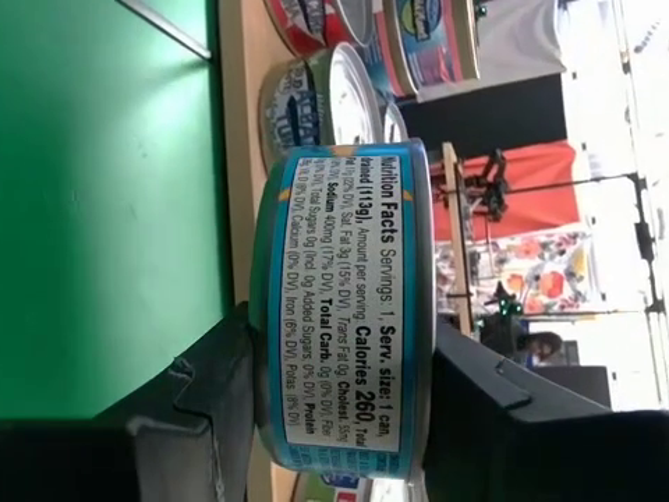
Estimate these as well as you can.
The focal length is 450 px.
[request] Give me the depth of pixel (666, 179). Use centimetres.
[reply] 406.6
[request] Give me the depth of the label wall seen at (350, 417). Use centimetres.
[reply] 8.4
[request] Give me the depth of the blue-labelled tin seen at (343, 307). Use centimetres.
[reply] 8.2
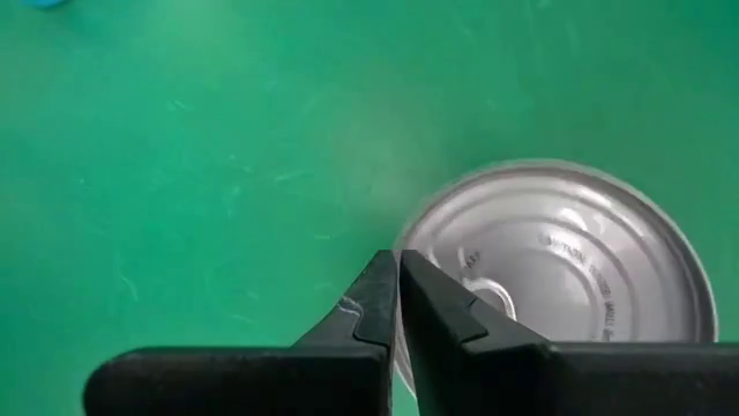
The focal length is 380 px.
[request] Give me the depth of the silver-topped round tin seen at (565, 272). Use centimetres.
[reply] 11.0
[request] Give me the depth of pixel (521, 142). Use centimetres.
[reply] 13.8
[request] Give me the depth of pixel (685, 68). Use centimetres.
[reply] 12.3
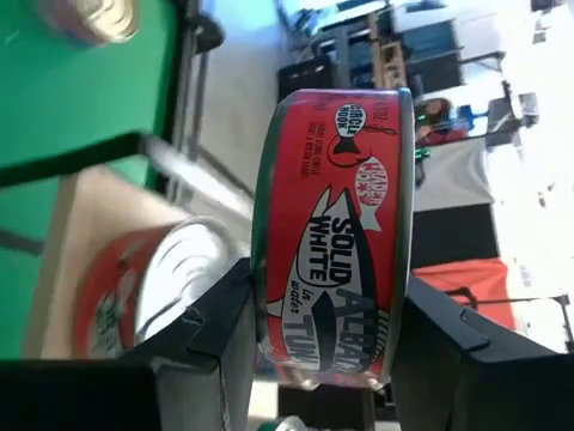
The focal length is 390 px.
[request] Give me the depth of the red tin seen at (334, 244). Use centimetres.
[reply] 8.0
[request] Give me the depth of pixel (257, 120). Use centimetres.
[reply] 277.8
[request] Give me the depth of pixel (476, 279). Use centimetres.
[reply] 450.5
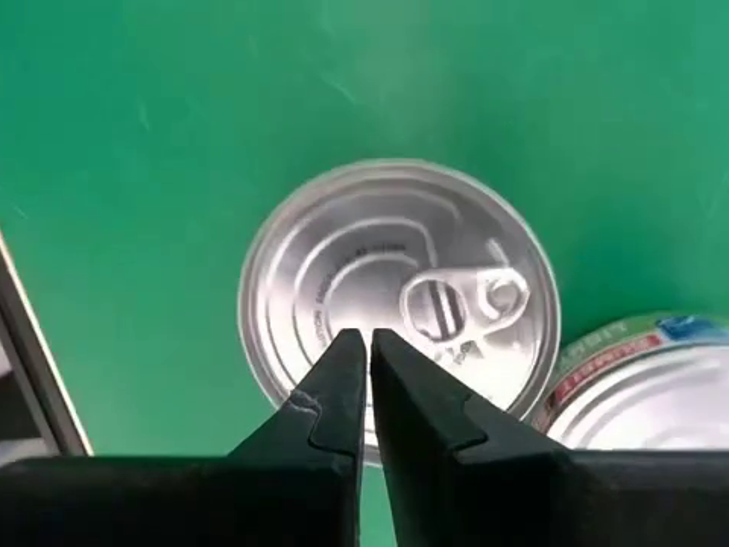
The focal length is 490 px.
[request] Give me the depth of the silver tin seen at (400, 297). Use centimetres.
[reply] 13.5
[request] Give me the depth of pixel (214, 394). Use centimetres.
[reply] 18.7
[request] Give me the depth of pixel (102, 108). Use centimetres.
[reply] 17.0
